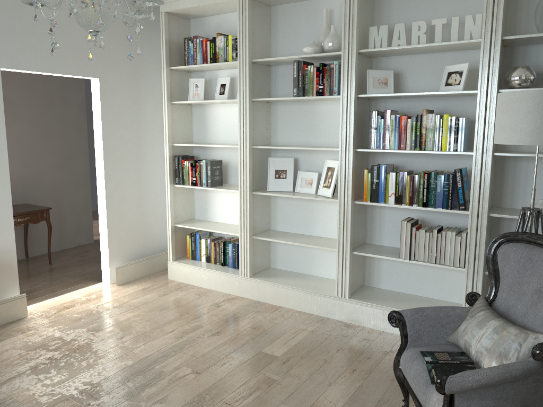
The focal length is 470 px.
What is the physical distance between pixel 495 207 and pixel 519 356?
1.60m

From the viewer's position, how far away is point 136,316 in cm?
391

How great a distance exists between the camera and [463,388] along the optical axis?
188cm

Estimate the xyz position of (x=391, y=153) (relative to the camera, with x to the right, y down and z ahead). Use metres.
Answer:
(0.97, -0.41, 3.81)

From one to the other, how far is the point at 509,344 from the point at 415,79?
220 centimetres

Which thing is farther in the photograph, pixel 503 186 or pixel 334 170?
pixel 334 170

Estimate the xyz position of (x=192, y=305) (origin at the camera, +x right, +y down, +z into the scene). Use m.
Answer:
(-0.69, 0.90, 4.15)

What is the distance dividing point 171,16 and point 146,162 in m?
1.49

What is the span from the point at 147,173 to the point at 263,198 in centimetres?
139

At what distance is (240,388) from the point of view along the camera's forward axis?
283 centimetres

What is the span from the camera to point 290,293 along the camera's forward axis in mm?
4059

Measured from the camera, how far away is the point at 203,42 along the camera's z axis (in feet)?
14.6

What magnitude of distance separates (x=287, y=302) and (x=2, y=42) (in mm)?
3090

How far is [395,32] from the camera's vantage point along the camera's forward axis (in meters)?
3.45

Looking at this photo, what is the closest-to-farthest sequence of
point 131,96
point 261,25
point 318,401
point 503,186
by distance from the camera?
point 318,401 → point 503,186 → point 261,25 → point 131,96

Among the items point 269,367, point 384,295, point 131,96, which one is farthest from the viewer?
point 131,96

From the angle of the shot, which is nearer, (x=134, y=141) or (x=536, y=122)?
(x=536, y=122)

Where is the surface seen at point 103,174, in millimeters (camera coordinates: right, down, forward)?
(-1617, -284, 4532)

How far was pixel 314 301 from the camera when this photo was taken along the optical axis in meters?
3.94

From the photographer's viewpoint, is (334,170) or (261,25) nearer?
(334,170)

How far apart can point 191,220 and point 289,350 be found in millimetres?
2103

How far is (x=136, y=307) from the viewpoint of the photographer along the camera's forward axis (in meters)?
4.10

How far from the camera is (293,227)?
4411 mm
